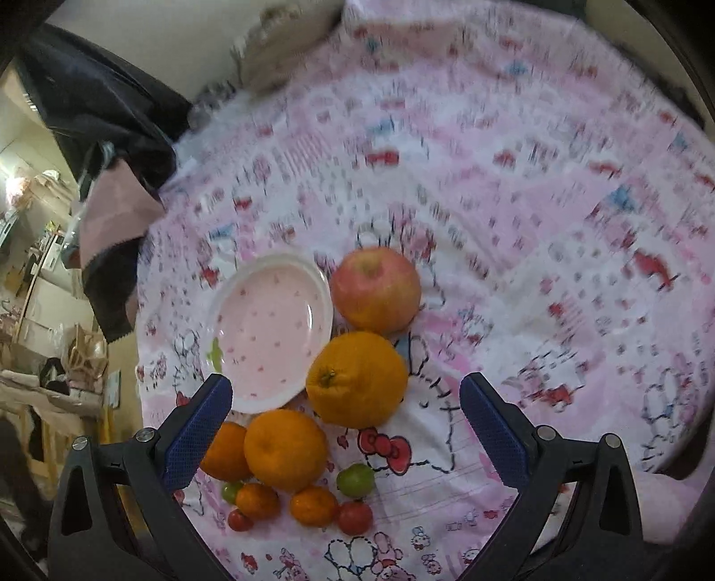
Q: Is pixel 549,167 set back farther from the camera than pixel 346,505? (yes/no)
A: yes
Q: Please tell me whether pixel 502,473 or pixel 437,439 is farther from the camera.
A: pixel 437,439
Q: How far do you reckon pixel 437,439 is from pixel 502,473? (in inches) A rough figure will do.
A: 6
